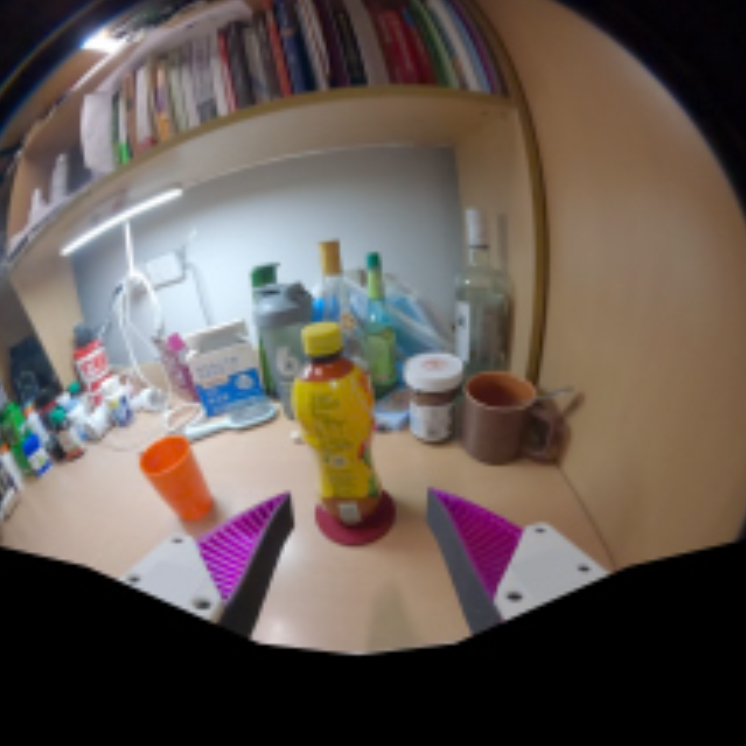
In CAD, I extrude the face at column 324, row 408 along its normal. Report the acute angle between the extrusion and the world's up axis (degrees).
79

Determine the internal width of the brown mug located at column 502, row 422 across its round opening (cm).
9

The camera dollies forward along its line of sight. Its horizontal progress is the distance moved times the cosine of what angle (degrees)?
27

